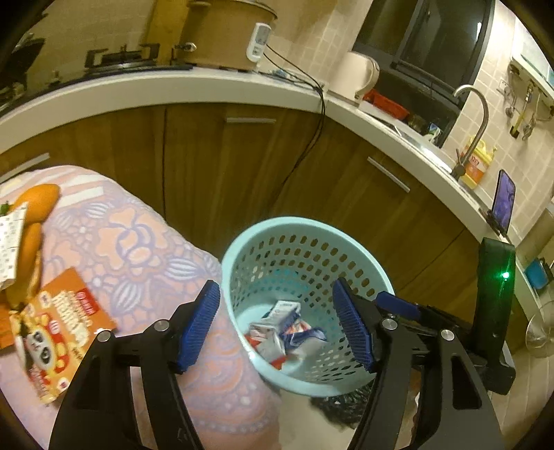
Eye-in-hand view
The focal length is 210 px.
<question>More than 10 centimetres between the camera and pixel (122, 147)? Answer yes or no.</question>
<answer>Yes.</answer>
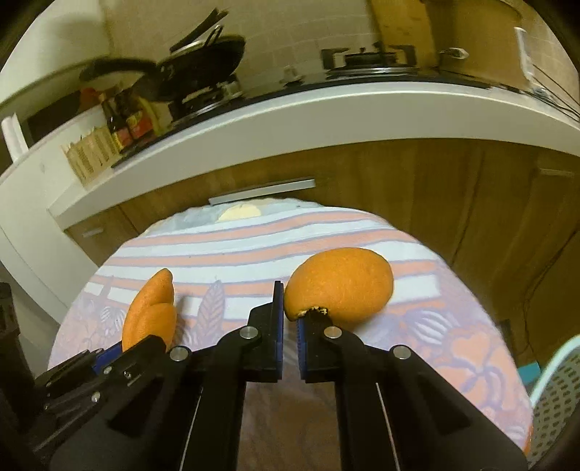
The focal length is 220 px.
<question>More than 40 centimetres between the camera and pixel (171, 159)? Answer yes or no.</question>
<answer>No.</answer>
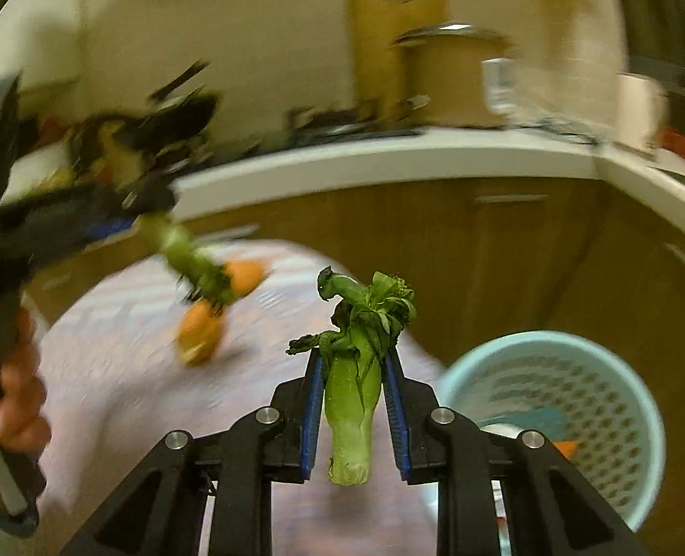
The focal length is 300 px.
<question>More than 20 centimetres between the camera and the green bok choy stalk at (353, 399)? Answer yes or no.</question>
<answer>No.</answer>
